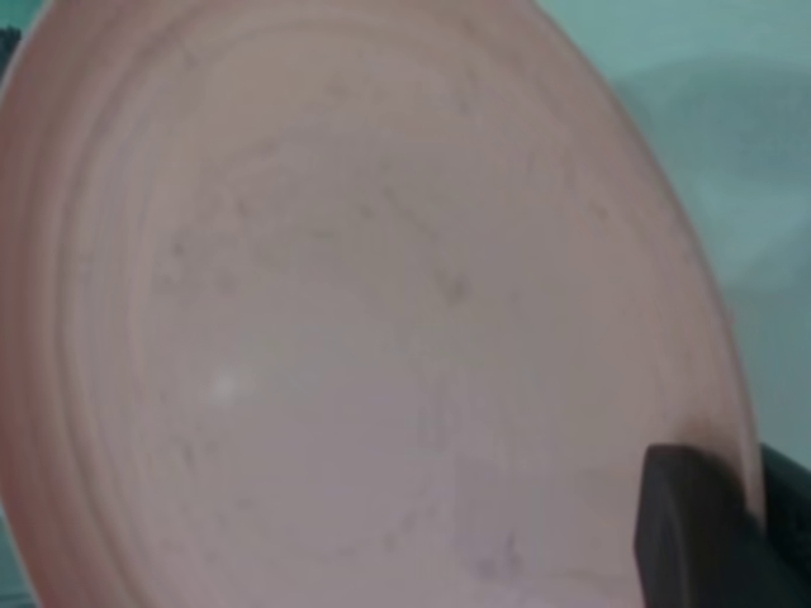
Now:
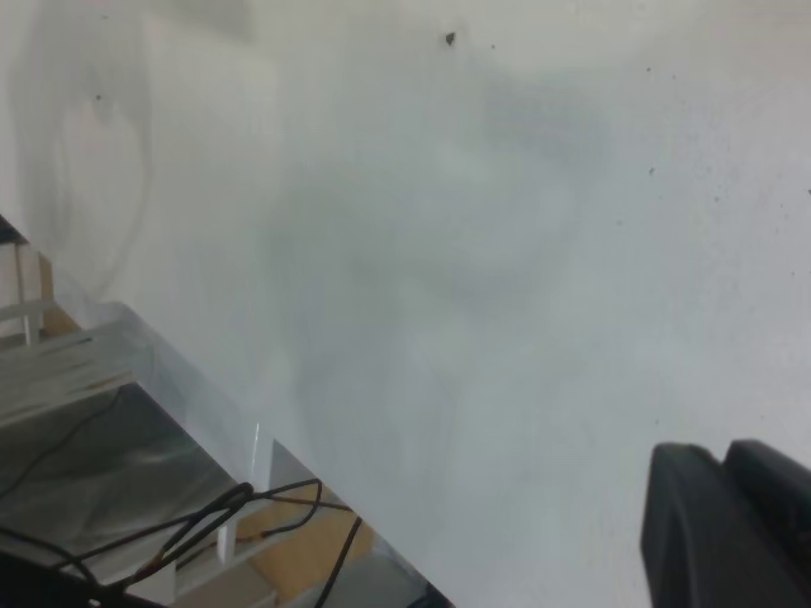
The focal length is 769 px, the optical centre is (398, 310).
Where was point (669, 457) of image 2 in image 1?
on the gripper
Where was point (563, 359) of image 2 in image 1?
out of view
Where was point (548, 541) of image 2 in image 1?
out of view
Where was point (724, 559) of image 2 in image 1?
on the gripper
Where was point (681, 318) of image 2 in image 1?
out of view
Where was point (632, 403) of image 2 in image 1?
out of view
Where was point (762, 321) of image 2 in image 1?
out of view
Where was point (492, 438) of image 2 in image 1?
out of view
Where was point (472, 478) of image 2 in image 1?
out of view
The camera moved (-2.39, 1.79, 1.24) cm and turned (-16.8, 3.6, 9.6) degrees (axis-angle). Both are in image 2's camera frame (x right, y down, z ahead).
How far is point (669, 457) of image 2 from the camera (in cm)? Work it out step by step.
Same point in image 1: it moves with the camera, so can't triangulate
Depth: about 11.9 cm
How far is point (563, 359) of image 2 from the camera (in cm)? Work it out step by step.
Same point in image 1: out of view, so can't triangulate
Depth: about 27.3 cm
